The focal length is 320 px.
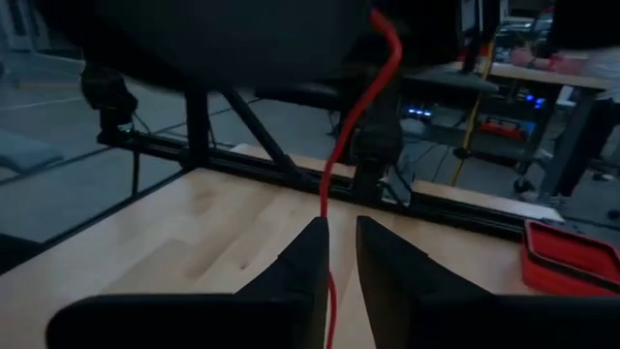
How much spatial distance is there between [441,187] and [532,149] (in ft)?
8.044

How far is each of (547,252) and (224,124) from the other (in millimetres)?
3249

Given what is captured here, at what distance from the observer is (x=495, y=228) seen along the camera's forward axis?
53.1 cm

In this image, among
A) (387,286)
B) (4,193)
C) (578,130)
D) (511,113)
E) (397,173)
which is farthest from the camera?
(511,113)

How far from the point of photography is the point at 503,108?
2818 millimetres

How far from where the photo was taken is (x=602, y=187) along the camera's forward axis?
2872 mm

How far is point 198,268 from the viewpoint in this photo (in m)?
0.397

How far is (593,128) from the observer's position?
6.648 feet

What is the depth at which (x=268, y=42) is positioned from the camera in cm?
8.6

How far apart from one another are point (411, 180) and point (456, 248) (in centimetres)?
20.3

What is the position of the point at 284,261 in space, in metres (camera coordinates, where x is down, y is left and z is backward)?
(0.019, 0.006, -0.070)

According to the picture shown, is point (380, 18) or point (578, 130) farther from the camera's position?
point (578, 130)

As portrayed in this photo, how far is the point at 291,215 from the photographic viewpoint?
0.530 metres

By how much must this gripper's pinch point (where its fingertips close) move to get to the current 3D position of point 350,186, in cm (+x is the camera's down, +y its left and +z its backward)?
(0.2, -6.1, -49.7)

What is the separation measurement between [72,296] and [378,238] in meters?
0.394

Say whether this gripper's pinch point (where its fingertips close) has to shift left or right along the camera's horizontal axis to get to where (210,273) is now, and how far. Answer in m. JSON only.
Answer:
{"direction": "left", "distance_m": 0.138}

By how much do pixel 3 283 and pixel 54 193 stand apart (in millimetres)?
1952

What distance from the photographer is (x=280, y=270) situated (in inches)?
2.57

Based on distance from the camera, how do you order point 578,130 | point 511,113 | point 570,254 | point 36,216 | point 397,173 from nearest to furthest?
point 570,254 → point 397,173 → point 36,216 → point 578,130 → point 511,113

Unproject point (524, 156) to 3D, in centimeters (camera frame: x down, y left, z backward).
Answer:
(-15.5, -169.8, -249.2)

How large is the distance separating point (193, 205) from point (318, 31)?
1.605 feet

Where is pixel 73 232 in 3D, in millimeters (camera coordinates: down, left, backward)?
(78, 334, -431)

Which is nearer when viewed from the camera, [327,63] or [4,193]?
[327,63]

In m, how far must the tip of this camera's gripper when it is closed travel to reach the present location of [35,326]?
0.363

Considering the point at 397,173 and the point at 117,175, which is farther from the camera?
the point at 117,175

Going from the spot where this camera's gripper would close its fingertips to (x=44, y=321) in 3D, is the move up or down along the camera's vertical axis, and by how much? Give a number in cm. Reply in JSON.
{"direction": "down", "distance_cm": 12.6}

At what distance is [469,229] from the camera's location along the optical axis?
542 mm
